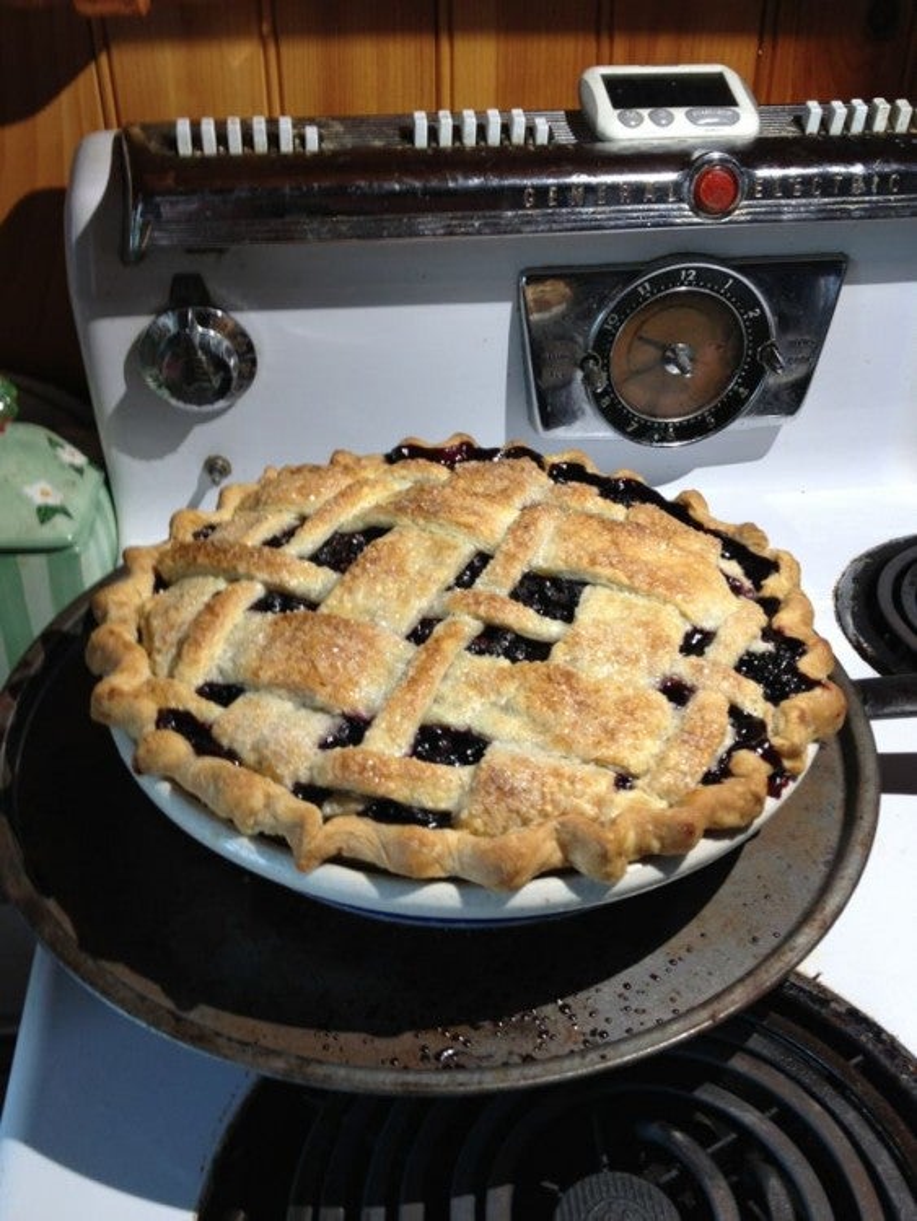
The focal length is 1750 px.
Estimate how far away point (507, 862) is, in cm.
58.6
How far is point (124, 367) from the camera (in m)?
0.771
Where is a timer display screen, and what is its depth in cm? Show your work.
Location: (668, 90)
Opposite edges: (606, 90), (730, 90)
Apparent size = 730 - 606 = 124 px
Real size ~ 5.4 cm
Depth = focal length * real size / apparent size = 1750 * 5.4 / 124 = 76.2 cm
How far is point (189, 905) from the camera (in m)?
0.642
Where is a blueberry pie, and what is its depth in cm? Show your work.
Location: (466, 663)
Opposite edges: (88, 650), (838, 689)
Apparent size = sqrt((838 - 88)**2 + (689 - 650)**2) = 751 px
Real size ~ 27.6 cm
Depth = focal length * real size / apparent size = 1750 * 27.6 / 751 = 64.3 cm
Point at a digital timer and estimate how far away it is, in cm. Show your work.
Location: (668, 103)
Opposite edges: (580, 100), (756, 106)
Apparent size = sqrt((756 - 580)**2 + (106 - 100)**2) = 176 px
Real size ~ 7.6 cm
Depth = focal length * real size / apparent size = 1750 * 7.6 / 176 = 75.6 cm
